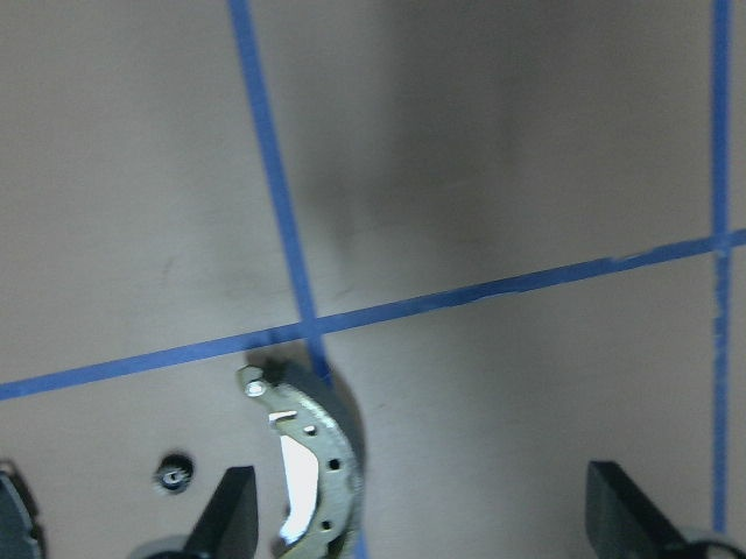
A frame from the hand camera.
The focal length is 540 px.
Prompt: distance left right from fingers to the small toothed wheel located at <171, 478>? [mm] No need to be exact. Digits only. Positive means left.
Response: 137

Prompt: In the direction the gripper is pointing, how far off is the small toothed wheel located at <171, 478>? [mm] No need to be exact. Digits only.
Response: 157

